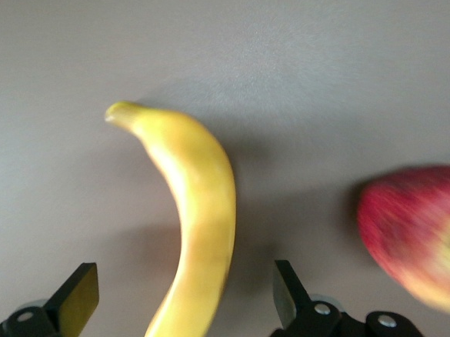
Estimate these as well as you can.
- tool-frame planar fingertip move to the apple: right: 4.2 inches; up: 1.6 inches
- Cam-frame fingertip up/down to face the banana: up
